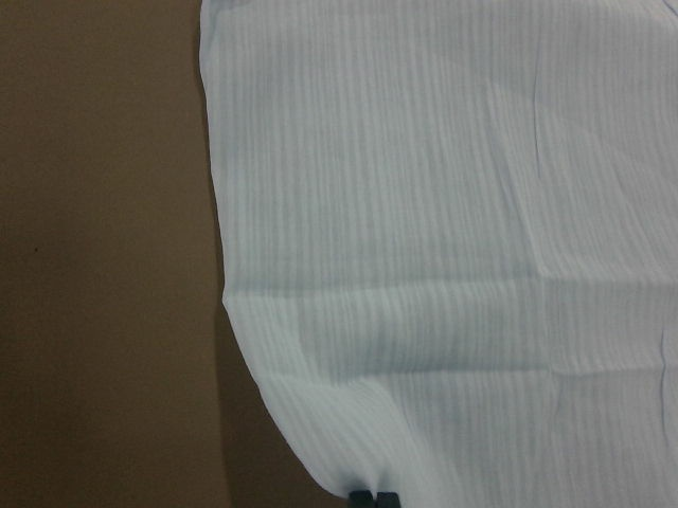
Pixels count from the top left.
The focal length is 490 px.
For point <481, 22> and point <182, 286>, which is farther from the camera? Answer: point <481, 22>
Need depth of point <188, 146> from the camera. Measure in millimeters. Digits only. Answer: 231
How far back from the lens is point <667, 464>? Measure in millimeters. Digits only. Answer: 213
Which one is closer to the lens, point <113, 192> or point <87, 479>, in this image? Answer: point <87, 479>
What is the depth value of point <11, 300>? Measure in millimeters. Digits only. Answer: 203
